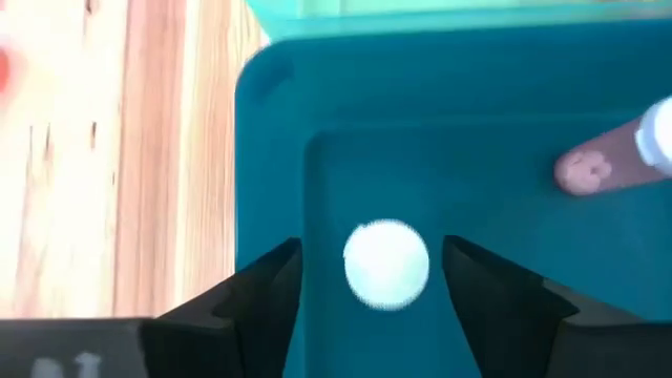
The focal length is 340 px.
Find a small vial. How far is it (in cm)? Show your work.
Location: (622, 161)
Edge pixels: (609, 131), (639, 185)
Apparent span = √((639 − 609)² + (185 − 131)²) = 62 px
True span ≈ 2.2 cm
Distance = focal length × true span / apparent span = 340 × 2.2 / 62 = 12.1 cm
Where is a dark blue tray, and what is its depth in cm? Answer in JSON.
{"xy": [412, 127], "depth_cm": 17.1}
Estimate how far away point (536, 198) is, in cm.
16.3
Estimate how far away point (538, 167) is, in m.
0.165
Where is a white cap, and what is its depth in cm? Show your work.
Location: (385, 257)
Edge pixels: (381, 221), (392, 310)
Apparent span = √((392 − 381)² + (310 − 221)²) = 90 px
True span ≈ 2.7 cm
Distance = focal length × true span / apparent span = 340 × 2.7 / 90 = 10.2 cm
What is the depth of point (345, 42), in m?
0.112
